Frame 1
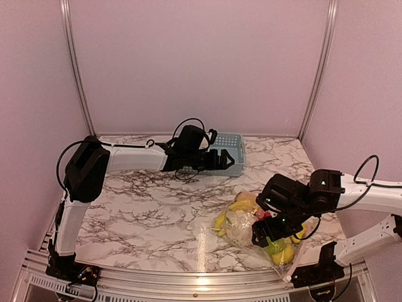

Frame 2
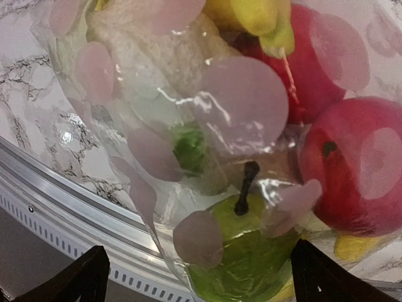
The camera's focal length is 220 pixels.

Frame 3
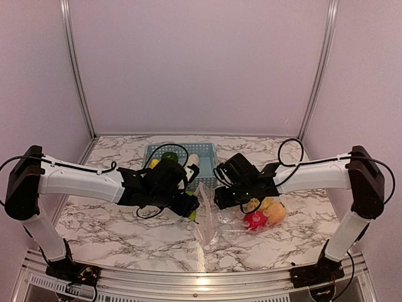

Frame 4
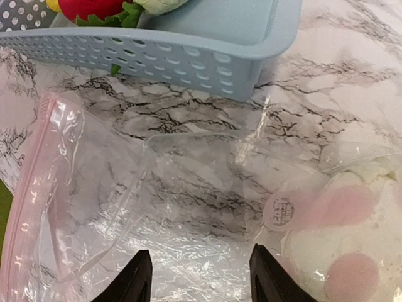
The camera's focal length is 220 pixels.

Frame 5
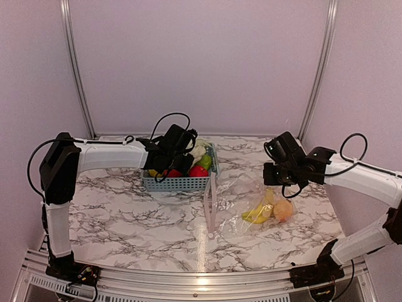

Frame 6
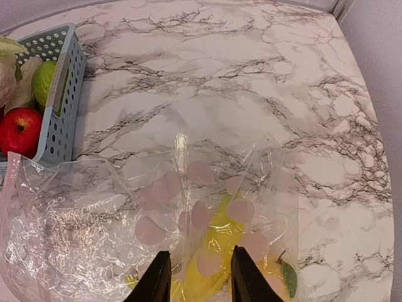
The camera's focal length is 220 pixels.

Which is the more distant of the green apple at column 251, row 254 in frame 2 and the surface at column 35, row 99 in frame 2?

surface at column 35, row 99 in frame 2

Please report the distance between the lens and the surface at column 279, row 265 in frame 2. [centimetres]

6.7

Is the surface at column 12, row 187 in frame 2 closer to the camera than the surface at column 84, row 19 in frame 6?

Yes.

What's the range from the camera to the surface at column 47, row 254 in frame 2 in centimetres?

25.2

